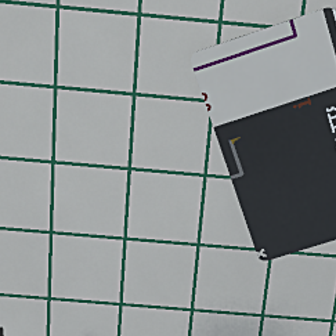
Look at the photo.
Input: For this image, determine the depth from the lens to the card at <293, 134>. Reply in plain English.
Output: The camera is 9.6 inches from the card at <293, 134>.
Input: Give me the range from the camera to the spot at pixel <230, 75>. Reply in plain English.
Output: Estimated at 9.4 inches.
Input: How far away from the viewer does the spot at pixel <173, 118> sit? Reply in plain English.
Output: Depth: 9.7 inches.
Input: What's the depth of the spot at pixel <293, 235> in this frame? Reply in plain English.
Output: Around 10.1 inches.
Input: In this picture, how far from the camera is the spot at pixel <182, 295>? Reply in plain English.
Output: 10.5 inches or so.
